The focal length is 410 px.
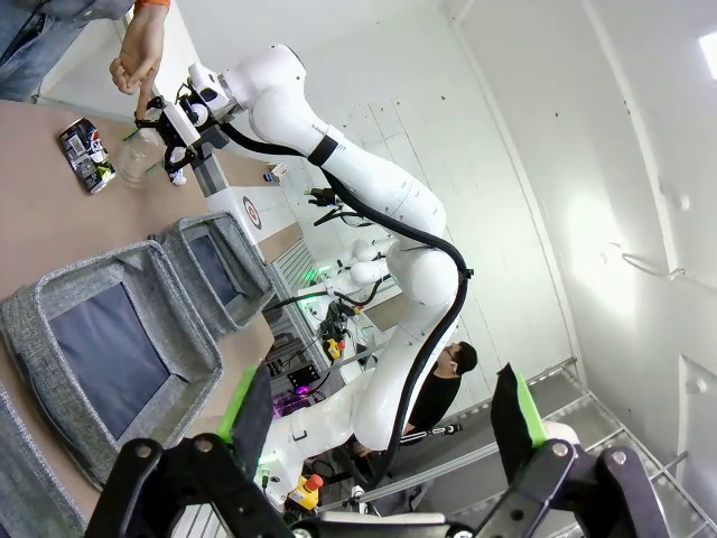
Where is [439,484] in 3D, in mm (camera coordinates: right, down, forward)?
(656, 1801, 3149)

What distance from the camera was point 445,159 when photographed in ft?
11.321

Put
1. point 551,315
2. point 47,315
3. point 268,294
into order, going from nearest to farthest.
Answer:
point 47,315
point 268,294
point 551,315

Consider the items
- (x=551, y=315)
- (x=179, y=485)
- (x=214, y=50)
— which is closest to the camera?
(x=179, y=485)

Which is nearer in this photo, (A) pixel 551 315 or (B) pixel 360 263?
(B) pixel 360 263

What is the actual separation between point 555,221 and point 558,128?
2.987ft

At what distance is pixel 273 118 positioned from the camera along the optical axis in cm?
63.6

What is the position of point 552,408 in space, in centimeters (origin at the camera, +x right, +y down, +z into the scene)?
(182.5, 128.5, 349.7)

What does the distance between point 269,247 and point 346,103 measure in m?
2.013

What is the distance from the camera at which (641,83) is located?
1491 millimetres

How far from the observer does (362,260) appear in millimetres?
2341

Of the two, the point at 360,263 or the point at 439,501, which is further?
the point at 439,501

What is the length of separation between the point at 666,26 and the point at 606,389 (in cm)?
306.6

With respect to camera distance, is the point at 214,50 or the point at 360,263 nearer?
the point at 360,263

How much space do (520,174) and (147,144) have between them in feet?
10.988

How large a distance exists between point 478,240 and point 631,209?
163.1cm

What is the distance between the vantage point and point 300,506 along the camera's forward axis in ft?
3.070

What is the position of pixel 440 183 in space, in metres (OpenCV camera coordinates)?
(0.682, -0.809, 3.491)

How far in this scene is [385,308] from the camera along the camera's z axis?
2921 mm

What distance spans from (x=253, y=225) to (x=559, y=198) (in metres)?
2.320

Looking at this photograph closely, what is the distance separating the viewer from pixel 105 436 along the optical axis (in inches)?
11.69

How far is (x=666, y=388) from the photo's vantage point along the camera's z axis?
215.8 centimetres

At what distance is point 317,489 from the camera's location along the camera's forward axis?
965 mm
